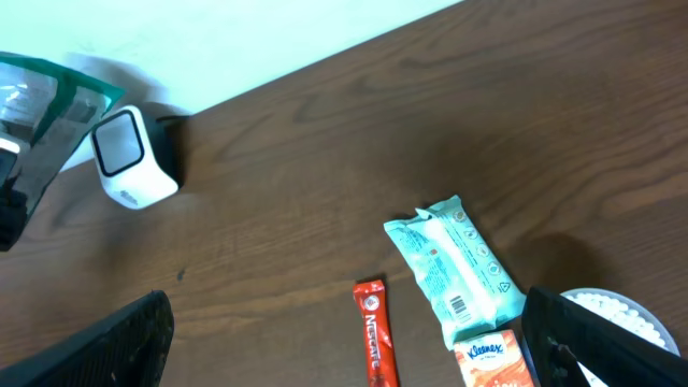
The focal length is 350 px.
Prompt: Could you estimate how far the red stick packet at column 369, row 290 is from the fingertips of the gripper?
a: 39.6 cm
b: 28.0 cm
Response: b

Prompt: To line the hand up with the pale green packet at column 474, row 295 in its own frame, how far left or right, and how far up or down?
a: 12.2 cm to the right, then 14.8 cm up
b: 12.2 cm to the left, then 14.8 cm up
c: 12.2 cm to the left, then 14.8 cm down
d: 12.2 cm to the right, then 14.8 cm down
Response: d

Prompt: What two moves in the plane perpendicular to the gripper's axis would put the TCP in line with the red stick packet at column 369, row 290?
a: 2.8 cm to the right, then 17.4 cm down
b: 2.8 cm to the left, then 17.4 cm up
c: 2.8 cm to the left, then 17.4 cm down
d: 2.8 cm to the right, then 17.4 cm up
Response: a

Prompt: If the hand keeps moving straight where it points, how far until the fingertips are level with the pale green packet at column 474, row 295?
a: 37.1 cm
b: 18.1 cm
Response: b

